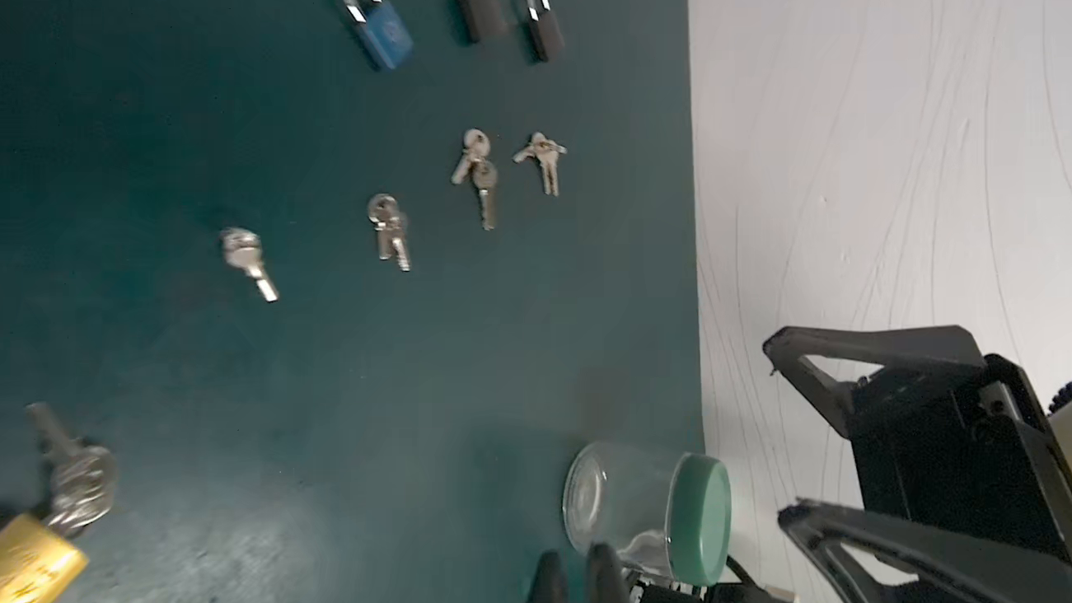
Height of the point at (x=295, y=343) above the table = 0.0 centimetres
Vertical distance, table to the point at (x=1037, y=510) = 26.4 centimetres
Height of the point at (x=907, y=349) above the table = 23.0 centimetres
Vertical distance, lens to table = 22.6 centimetres
